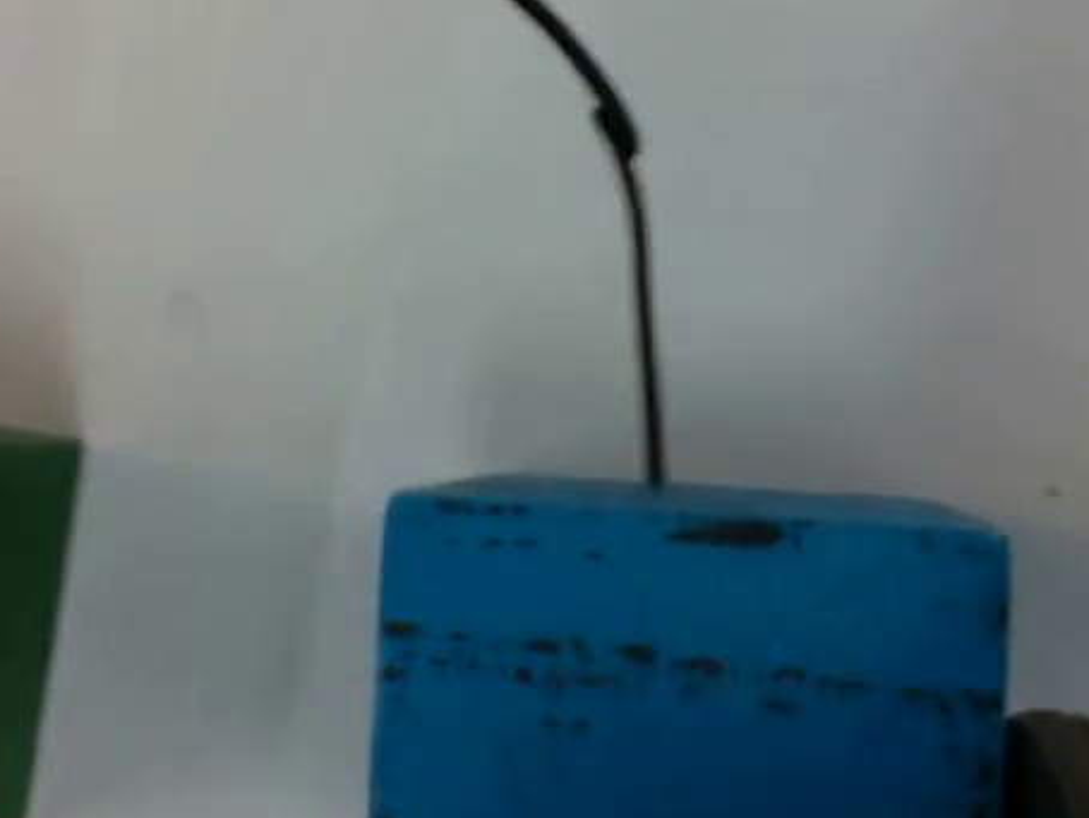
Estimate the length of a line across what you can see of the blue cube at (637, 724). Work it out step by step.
True size ≈ 4.7 cm
Opposite edges: (378, 714), (1001, 739)
Size in pixels = sqrt((1001 - 378)^2 + (739 - 714)^2) = 624 px
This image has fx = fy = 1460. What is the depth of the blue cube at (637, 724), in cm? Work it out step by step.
Depth = focal length * true size / size in pixels = 1460 * 4.7 / 624 = 11.0 cm
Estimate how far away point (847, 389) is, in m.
0.165
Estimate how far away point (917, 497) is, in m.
0.163
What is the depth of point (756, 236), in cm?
16.7
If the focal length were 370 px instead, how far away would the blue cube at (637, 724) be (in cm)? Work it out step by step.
Depth = focal length * true size / size in pixels = 370 * 4.7 / 624 = 2.8 cm
